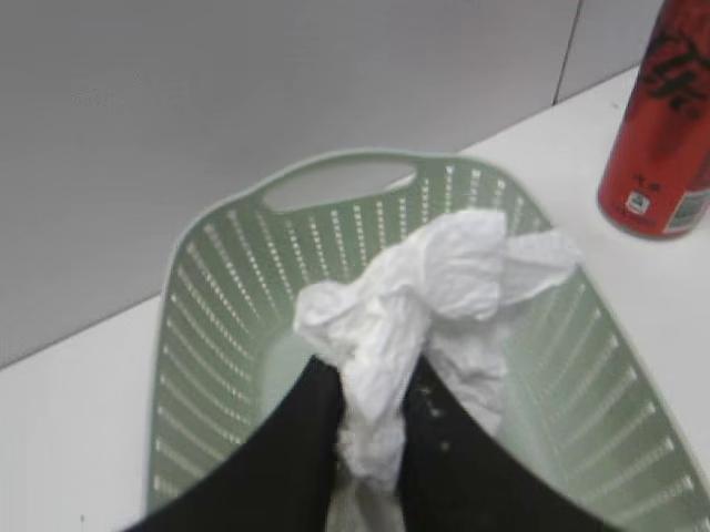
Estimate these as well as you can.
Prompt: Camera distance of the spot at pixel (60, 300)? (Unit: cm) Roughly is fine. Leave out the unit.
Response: 30

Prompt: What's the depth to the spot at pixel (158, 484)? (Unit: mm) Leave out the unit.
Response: 176

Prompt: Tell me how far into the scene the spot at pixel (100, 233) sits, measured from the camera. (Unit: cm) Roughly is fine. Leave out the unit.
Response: 29

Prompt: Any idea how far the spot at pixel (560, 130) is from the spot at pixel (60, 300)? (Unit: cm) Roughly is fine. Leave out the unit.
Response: 34

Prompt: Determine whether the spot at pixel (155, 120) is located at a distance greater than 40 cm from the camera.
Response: No

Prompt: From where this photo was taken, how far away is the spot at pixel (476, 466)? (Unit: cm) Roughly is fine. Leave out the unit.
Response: 8

